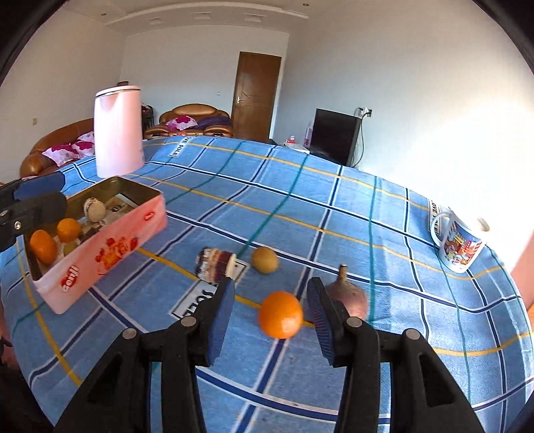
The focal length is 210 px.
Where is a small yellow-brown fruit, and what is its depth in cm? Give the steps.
Pixel: (264, 260)
Opposite edges: (253, 250), (275, 270)
Size in the image = sqrt((275 - 253)**2 + (270 - 250)**2) = 30 px
Real size ~ 3.0 cm
Depth = focal length * real size / size in the image = 210 * 3.0 / 30 = 21.0 cm
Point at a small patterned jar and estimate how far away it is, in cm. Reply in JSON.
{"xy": [215, 263], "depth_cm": 17.4}
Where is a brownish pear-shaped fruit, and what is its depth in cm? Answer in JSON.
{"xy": [349, 295], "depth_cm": 14.5}
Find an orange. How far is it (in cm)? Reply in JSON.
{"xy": [280, 315], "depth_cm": 14.3}
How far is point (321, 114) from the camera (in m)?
1.773
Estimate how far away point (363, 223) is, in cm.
32.9
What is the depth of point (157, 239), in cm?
22.7
